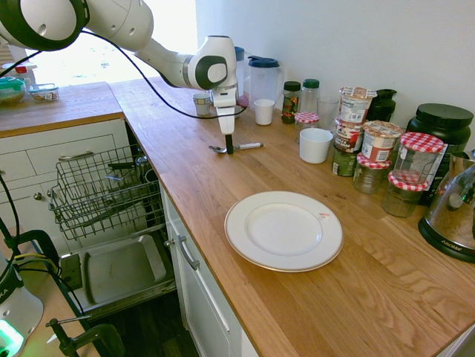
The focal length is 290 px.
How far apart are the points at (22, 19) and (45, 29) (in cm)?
2.6
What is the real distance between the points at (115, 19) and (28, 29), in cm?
16.5
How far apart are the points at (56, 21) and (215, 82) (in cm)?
40.2
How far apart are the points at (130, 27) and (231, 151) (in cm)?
46.8
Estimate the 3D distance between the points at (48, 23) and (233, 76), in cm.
49.9
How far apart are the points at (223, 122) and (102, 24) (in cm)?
38.0
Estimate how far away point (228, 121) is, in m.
0.817
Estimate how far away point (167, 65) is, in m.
0.772
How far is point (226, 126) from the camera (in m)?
0.822
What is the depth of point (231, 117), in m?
0.812
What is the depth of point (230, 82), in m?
0.821
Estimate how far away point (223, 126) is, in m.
0.823
